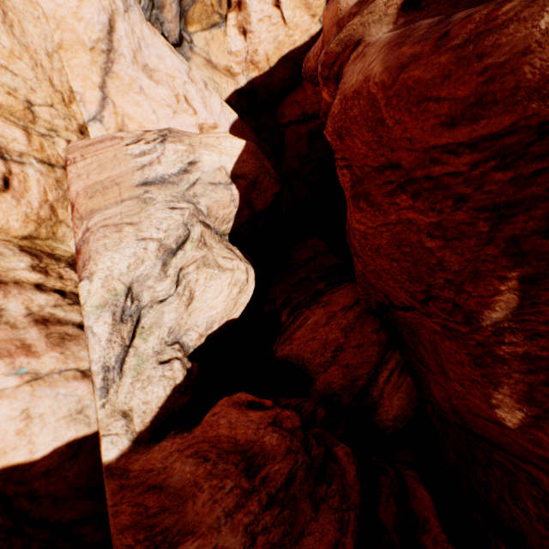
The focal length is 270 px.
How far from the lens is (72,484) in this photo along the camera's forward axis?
5750mm

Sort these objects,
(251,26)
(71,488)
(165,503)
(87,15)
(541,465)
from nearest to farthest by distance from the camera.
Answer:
(165,503) < (541,465) < (71,488) < (87,15) < (251,26)

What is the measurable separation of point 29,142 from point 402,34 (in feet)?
33.6

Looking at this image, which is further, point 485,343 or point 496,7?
point 485,343

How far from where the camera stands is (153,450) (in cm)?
573

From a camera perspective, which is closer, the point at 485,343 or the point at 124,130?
the point at 485,343

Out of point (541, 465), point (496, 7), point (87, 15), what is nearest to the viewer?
point (496, 7)

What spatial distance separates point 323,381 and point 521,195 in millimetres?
9449

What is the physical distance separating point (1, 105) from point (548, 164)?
12.4m

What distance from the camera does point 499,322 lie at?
182 inches

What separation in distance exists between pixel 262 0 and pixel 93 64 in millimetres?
14792

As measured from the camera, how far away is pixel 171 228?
7.56 m

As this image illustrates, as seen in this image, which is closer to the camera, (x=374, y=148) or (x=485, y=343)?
(x=485, y=343)

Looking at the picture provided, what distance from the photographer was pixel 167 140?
29.6 feet

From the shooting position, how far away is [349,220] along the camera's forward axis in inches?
306

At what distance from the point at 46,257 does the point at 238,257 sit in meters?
5.76

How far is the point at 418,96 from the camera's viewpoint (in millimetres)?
4297

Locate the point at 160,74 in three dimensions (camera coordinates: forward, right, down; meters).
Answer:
(11.73, -4.86, -8.56)

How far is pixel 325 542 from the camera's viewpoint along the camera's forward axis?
5.11 metres

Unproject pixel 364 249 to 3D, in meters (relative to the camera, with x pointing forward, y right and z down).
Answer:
(7.12, 2.33, -0.66)

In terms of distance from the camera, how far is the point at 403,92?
14.9 feet

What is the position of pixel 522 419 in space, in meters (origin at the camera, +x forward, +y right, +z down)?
(4.95, 4.48, 2.61)

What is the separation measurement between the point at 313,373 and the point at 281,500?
6701 millimetres
